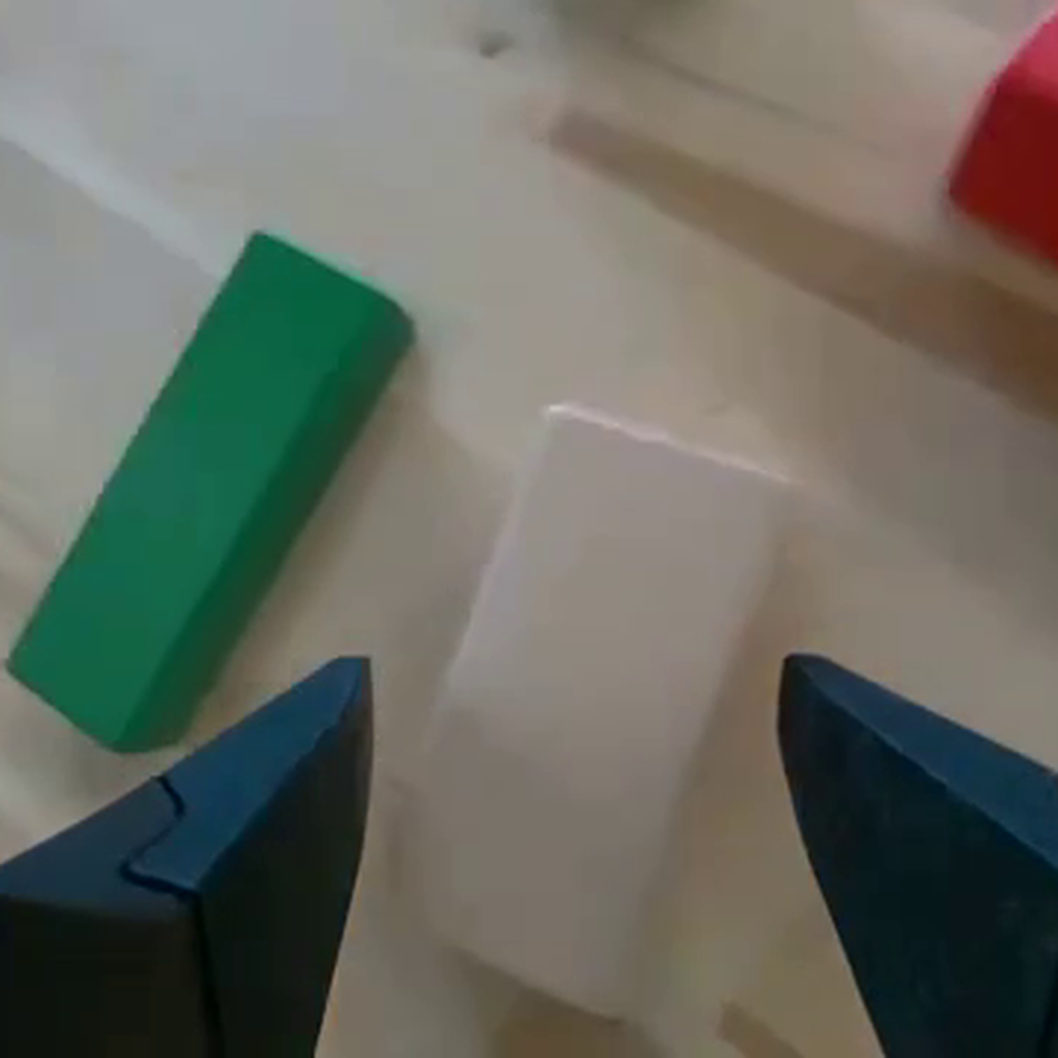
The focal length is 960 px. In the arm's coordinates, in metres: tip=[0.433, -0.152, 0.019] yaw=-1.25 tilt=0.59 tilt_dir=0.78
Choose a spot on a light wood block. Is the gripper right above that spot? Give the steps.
Light wood block: at (603, 683)
Going straight down, the gripper lands at: (590, 692)
Offset right in the picture ≈ 0.003 m
Offset up in the picture ≈ 0.001 m
Picture right, in the arm's axes = (cos(yaw), sin(yaw)) = (cos(-1.25), sin(-1.25)) = (0.315, -0.949)
Picture up, in the arm's axes = (-sin(yaw), cos(yaw)) = (0.949, 0.315)
Move = offset right × picture right + offset up × picture up = 0.003 × (0.315, -0.949) + 0.001 × (0.949, 0.315) = (0.002, -0.003) m
Target = tip + move = (0.433, -0.152) + (0.002, -0.003) = (0.435, -0.155) m
Length of the move = √(0.002² + (-0.003)²) = 0.004 m
Lined up (within 0.02 m)? 0.004 < 0.02, so yes
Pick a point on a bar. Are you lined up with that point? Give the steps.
Bar: at (216, 489)
Going straight down, the gripper lands at: (590, 692)
Offset right in the picture ≈ -0.056 m
Offset up in the picture ≈ 0.029 m
Picture right, in the arm's axes = (cos(yaw), sin(yaw)) = (cos(-1.25), sin(-1.25)) = (0.315, -0.949)
Picture up, in the arm's axes = (-sin(yaw), cos(yaw)) = (0.949, 0.315)
Move = offset right × picture right + offset up × picture up = -0.056 × (0.315, -0.949) + 0.029 × (0.949, 0.315) = (0.010, 0.062) m
Target = tip + move = (0.433, -0.152) + (0.010, 0.062) = (0.443, -0.090) m
Length of the move = √(0.010² + 0.062²) = 0.063 m
Lined up (within 0.02 m)? 0.063 ≥ 0.02, so no
